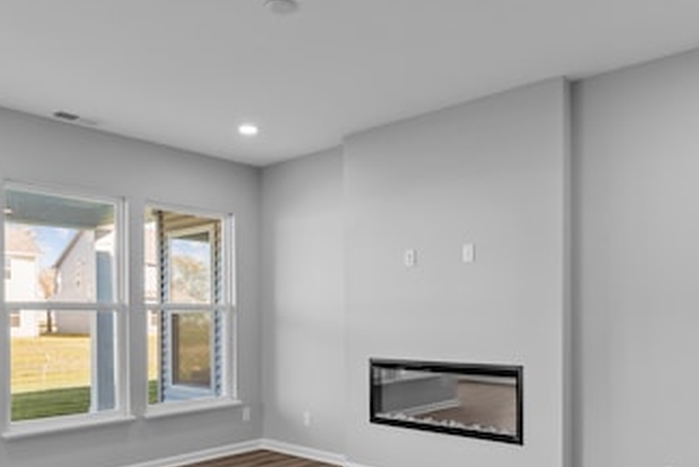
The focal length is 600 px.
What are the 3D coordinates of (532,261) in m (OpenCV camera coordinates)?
(1.20, 0.19, 3.86)

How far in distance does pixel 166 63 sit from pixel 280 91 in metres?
0.75

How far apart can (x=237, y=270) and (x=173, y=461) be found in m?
1.88

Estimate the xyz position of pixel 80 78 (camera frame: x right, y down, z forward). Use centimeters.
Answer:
(-167, -94, 395)

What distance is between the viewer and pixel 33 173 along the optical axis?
4.61 m

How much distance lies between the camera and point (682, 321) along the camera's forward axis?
329 centimetres

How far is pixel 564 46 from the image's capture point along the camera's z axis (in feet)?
11.3

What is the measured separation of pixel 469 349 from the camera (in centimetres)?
411

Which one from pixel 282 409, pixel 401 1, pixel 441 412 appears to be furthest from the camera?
pixel 282 409

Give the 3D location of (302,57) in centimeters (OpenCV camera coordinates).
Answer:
(-27, -100, 363)

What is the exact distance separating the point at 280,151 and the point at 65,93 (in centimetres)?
193

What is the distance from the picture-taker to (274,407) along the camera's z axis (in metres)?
5.76

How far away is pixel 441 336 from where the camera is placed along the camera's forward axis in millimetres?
4299

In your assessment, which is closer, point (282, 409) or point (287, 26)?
point (287, 26)

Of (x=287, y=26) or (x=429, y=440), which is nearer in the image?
(x=287, y=26)

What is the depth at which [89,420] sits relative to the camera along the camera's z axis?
15.1 ft

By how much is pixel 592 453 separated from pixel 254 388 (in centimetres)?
339

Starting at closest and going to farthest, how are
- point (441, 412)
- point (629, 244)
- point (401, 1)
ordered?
1. point (401, 1)
2. point (629, 244)
3. point (441, 412)

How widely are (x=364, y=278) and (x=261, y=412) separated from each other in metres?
2.00

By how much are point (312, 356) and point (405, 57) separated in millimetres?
2942

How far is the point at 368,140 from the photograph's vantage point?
16.4ft

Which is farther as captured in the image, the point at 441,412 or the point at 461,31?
the point at 441,412

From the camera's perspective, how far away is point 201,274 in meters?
5.89
